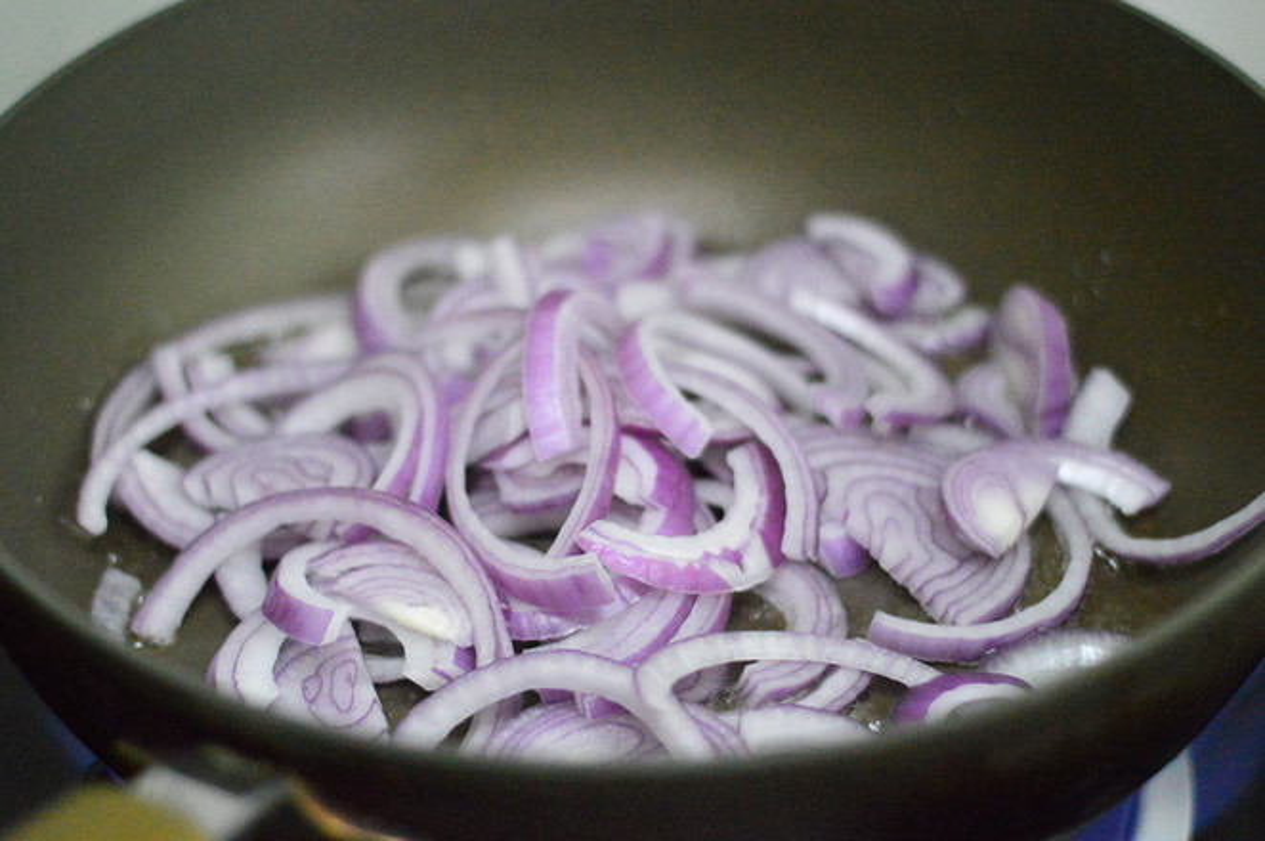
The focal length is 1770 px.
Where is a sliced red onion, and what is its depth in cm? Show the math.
Pixel: (335, 511)
Endpoints: (174, 560), (472, 557)
Size in pixels = sqrt((472 - 174)**2 + (560 - 557)**2) = 298 px
Physical size ~ 5.3 cm
Distance = focal length * physical size / size in pixels = 1770 * 5.3 / 298 = 31.5 cm
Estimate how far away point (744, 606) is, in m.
0.326
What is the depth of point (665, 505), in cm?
32.2
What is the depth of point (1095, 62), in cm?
36.0
